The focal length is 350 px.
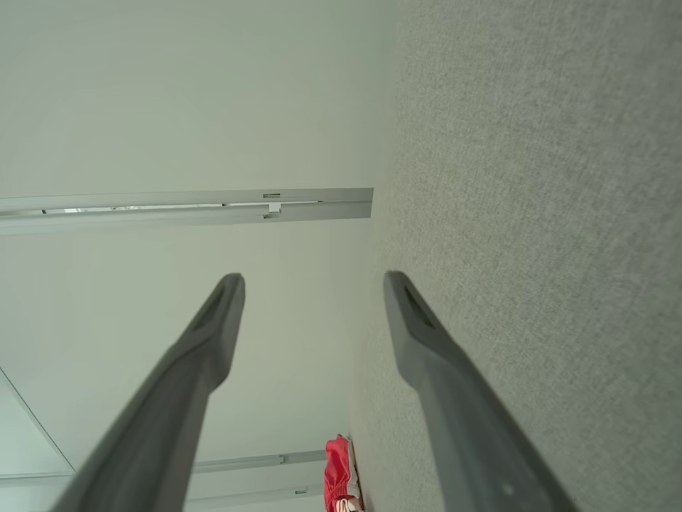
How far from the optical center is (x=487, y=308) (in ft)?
0.666

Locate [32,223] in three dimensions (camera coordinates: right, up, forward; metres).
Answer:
(-0.629, 0.066, 0.640)

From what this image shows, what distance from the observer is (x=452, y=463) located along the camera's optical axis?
6.6 cm

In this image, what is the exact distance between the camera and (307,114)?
65.6cm

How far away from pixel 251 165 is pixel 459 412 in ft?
2.245

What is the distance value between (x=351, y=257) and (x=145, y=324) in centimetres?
55.9

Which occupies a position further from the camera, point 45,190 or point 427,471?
point 45,190

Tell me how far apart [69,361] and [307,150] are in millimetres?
868

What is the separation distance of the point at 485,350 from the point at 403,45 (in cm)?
26.7

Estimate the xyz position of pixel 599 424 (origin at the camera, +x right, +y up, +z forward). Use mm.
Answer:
(98, -64, 141)

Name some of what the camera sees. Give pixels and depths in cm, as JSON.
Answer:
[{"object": "garment", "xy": [338, 468], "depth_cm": 58.6}]

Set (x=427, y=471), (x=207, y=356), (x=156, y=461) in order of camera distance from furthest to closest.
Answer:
(x=427, y=471) → (x=207, y=356) → (x=156, y=461)

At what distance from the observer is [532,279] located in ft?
0.559

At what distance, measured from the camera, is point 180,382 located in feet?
0.236

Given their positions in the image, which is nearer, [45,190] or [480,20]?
[480,20]

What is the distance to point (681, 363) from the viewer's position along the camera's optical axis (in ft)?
0.369

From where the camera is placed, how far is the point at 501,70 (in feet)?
0.601

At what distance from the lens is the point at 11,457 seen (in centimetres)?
106.2
